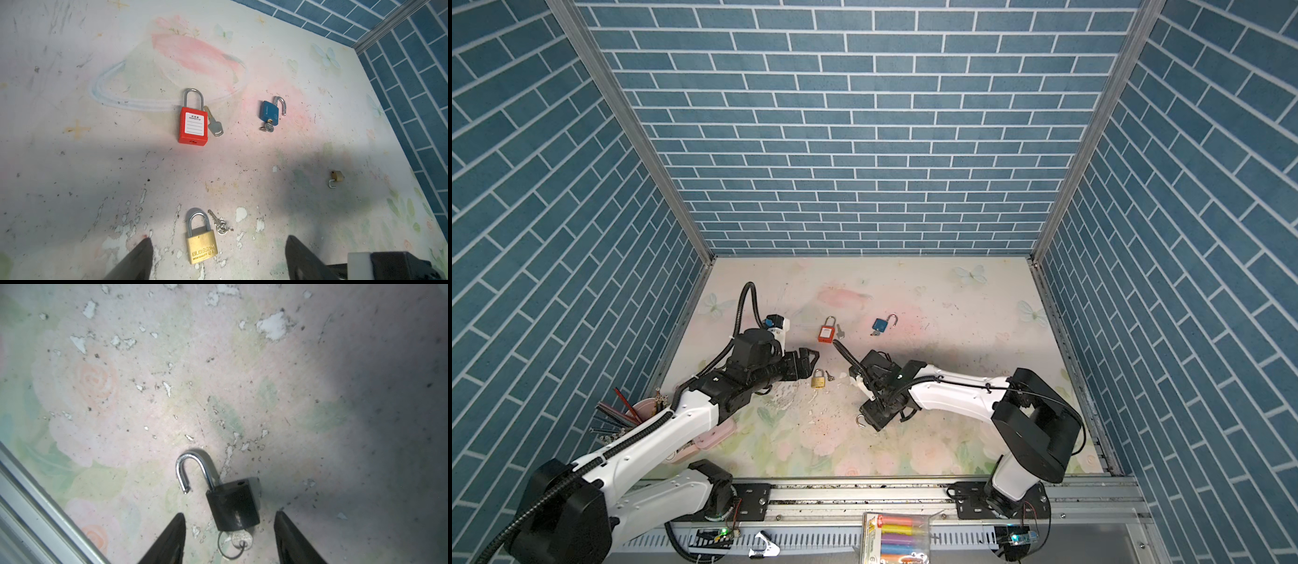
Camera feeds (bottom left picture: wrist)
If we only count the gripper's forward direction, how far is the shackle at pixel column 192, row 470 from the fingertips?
About 3.4 centimetres

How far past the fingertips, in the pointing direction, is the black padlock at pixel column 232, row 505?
About 1.2 centimetres

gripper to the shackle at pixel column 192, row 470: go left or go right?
Left

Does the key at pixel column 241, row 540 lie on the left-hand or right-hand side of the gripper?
Right

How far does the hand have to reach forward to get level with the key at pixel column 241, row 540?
About 1.3 centimetres

